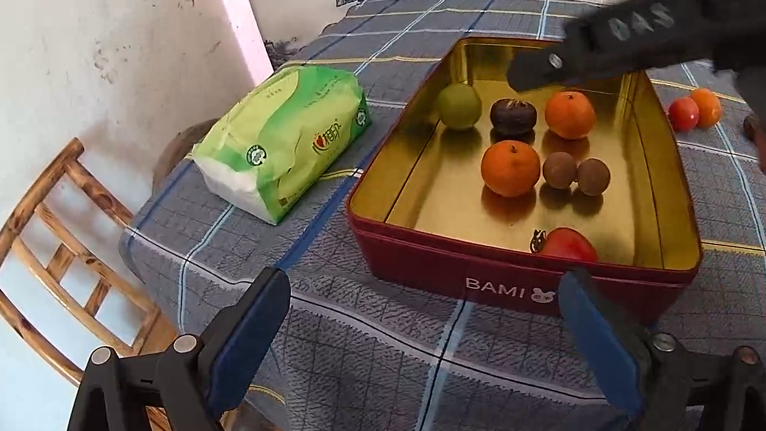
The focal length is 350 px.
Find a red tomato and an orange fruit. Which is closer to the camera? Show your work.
Red tomato: at (564, 241), depth ≈ 15.7 cm
Orange fruit: at (511, 165), depth ≈ 20.5 cm
Comparison: 15.7 < 20.5
Answer: red tomato
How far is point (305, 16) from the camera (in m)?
0.874
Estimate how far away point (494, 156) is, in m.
0.211
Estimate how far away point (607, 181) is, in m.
0.203
